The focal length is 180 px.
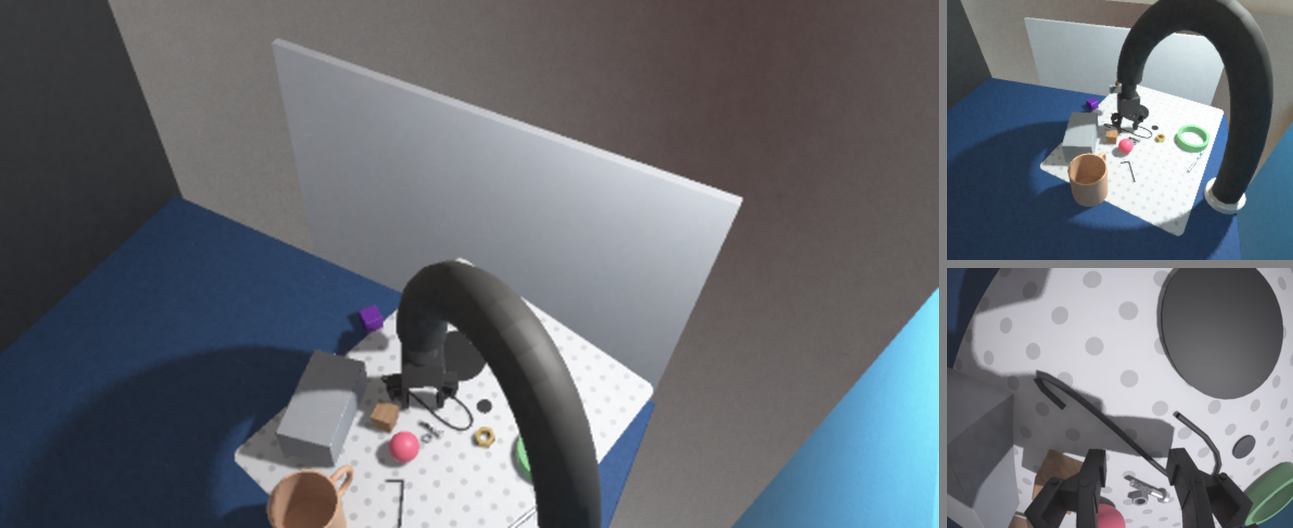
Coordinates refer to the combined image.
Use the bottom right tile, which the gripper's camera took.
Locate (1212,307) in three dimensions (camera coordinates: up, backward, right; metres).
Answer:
(0.050, -0.079, 0.051)

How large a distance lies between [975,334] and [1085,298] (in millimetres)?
82

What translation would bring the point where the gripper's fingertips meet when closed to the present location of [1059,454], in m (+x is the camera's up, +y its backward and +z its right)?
(-0.001, -0.011, -0.055)

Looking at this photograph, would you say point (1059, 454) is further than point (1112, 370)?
Yes

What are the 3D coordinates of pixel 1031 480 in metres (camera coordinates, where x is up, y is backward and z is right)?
(-0.075, -0.135, -0.081)

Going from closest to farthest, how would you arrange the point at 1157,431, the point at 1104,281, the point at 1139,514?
the point at 1104,281 → the point at 1157,431 → the point at 1139,514

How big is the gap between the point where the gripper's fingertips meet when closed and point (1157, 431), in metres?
0.023

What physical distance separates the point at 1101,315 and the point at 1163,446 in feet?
0.301

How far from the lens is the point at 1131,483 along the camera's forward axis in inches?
4.81

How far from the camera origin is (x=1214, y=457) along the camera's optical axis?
12.1cm

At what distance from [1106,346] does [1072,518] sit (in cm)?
17.7

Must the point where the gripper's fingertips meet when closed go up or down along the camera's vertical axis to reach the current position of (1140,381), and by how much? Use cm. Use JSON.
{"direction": "up", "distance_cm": 4.9}

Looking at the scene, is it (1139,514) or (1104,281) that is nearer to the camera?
(1104,281)

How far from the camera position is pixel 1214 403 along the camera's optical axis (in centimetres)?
10.4

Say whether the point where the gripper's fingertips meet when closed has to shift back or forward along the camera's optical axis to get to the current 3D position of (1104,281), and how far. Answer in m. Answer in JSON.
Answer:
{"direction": "back", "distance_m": 0.029}

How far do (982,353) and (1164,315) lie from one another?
119mm

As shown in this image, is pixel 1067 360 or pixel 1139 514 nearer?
pixel 1067 360

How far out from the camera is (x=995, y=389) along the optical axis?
3.89 inches

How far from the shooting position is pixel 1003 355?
95mm

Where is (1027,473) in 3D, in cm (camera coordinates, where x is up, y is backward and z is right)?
(-6.8, -13.3, -8.3)

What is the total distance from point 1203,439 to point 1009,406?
136 mm

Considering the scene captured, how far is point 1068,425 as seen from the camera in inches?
4.40

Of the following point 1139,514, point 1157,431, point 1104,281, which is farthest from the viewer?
point 1139,514

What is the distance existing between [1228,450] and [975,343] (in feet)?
0.674

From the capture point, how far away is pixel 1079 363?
9.7 cm

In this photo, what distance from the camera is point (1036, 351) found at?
0.094 meters

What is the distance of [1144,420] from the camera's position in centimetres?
10.9
